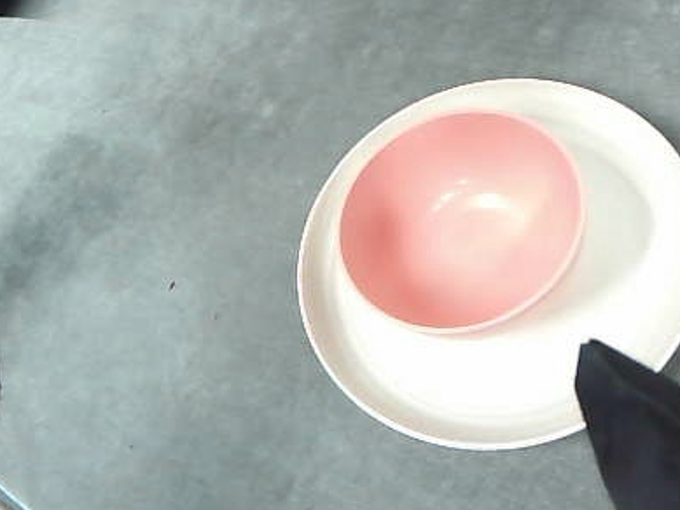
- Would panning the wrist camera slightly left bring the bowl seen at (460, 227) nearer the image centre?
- No
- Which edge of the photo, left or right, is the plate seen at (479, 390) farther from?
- Left
